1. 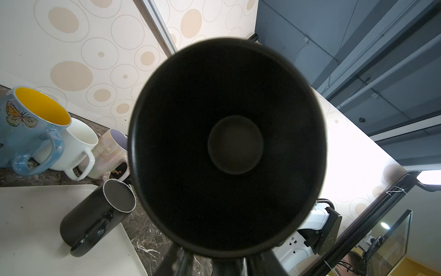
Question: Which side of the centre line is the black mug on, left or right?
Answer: Left

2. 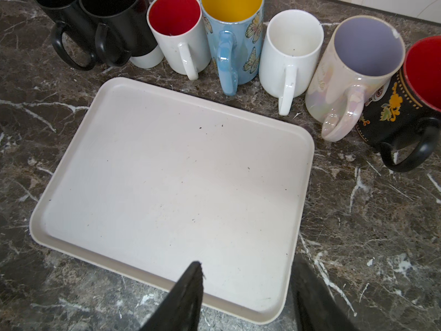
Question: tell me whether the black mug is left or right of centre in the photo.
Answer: Left

